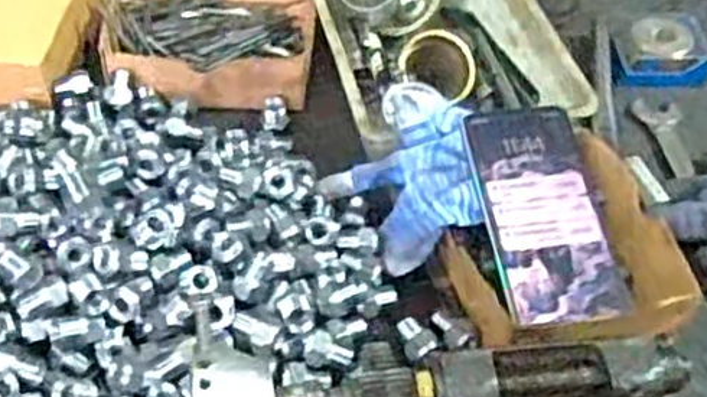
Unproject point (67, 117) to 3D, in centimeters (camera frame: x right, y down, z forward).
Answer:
(-22.3, -6.3, 67.2)

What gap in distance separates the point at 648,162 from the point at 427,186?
21.0 centimetres

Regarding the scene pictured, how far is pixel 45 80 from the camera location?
0.67 metres

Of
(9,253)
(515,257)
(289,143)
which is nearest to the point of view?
(9,253)

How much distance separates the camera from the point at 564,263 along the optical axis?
578mm

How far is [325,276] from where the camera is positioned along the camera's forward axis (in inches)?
23.07

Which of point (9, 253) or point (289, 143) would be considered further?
point (289, 143)

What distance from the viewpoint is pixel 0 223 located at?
1.666 ft

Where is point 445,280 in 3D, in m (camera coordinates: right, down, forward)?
(0.061, 0.056, 0.617)

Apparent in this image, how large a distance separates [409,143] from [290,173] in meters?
0.09

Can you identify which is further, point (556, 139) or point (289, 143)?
point (289, 143)

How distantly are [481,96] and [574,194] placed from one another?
133mm

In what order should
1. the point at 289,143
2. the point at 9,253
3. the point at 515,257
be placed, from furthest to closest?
the point at 289,143 > the point at 515,257 > the point at 9,253

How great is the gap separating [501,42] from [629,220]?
8.23 inches

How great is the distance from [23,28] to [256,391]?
0.47 m

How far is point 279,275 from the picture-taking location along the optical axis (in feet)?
1.88

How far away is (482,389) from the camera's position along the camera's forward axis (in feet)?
1.18

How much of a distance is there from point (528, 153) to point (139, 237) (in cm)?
26.7

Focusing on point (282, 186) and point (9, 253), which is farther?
point (282, 186)

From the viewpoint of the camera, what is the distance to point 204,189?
581 millimetres

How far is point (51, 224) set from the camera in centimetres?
54.1

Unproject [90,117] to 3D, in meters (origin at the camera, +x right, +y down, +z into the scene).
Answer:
(-0.205, -0.063, 0.673)

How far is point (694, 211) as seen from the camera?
0.64m
